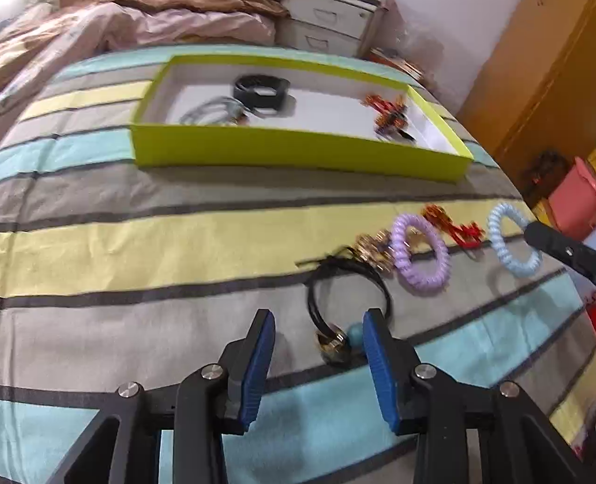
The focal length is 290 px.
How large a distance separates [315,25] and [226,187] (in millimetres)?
1189

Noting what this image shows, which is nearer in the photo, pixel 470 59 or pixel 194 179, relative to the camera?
pixel 194 179

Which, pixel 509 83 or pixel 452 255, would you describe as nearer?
pixel 452 255

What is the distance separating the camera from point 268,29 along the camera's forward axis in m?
0.931

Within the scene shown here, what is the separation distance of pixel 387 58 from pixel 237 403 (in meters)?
1.537

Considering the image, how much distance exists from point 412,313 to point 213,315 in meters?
0.108

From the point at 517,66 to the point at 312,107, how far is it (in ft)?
3.566

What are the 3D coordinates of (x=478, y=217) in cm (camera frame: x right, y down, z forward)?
(16.3, -2.2, 22.3)

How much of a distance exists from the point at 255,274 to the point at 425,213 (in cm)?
13.5

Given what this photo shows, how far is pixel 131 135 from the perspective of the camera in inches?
5.99

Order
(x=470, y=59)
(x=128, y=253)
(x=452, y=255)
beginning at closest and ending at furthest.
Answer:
(x=128, y=253) < (x=452, y=255) < (x=470, y=59)

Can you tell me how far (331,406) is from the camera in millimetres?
114

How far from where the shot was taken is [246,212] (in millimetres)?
170

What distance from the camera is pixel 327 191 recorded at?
7.72 inches

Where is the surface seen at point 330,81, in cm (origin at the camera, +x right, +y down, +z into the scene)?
(3.3, -18.2, 28.8)

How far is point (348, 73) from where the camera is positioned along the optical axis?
285 millimetres

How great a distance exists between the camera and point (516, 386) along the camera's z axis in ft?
0.192

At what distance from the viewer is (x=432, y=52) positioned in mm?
1192

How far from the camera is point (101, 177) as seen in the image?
16.0cm

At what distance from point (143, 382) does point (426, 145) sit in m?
0.316

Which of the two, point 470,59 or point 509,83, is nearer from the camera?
point 509,83

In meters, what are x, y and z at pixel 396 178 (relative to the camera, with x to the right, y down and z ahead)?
(0.081, -0.053, 0.224)

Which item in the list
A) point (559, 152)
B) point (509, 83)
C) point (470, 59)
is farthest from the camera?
point (470, 59)
